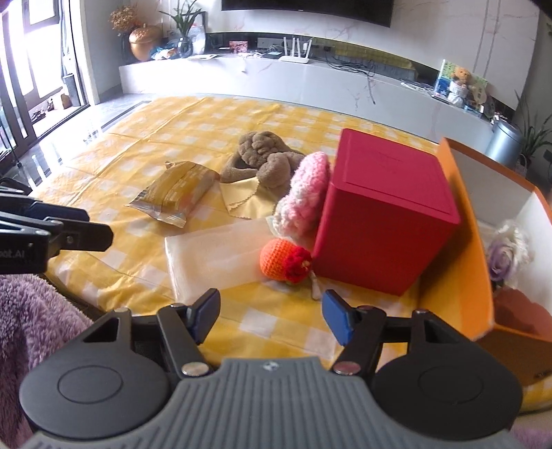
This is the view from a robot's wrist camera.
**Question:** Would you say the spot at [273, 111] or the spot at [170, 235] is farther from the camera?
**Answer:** spot at [273, 111]

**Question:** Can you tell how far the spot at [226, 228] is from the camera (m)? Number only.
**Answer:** 0.31

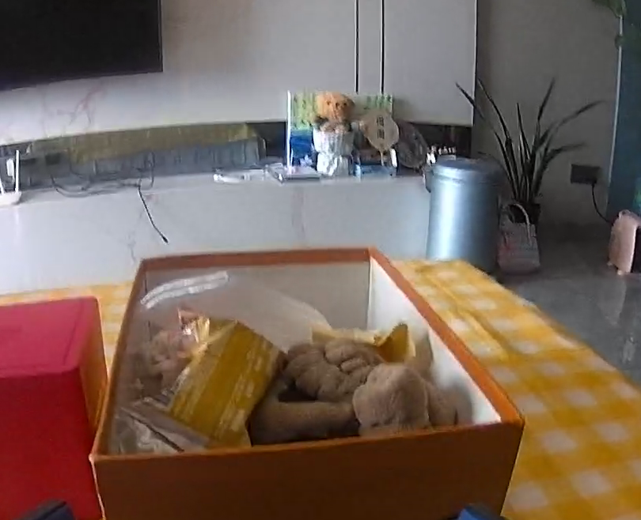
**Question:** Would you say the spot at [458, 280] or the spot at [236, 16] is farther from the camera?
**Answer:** spot at [236, 16]

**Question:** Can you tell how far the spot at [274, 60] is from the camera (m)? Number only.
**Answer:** 2.05

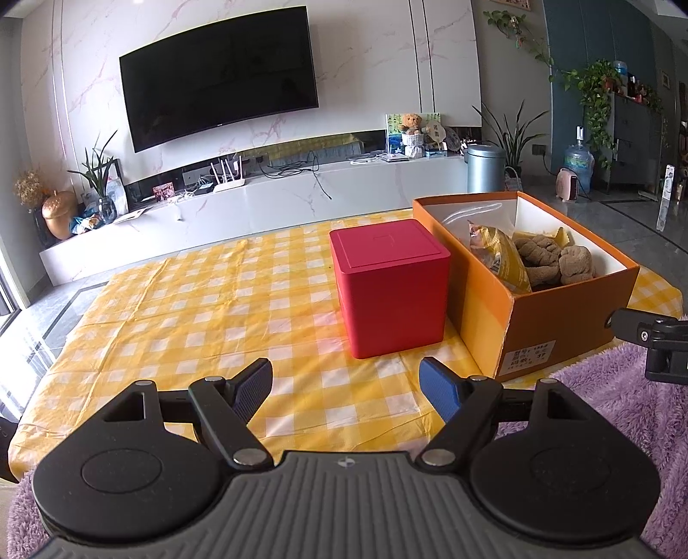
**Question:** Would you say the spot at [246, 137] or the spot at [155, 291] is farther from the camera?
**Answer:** spot at [246, 137]

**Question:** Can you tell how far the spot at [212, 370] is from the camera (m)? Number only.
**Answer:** 0.37

